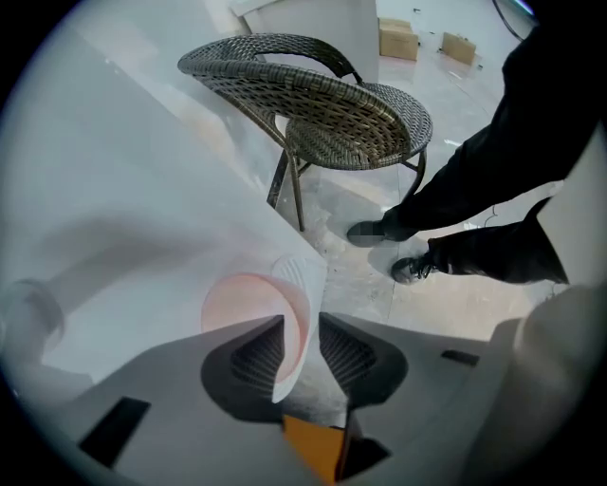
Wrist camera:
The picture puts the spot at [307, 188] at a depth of 0.717 metres.
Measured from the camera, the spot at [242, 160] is 0.461 metres away.
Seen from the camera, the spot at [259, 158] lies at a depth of 0.550 metres.
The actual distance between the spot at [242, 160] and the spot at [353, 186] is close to 0.515 metres.
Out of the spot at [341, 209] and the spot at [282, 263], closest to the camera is the spot at [282, 263].
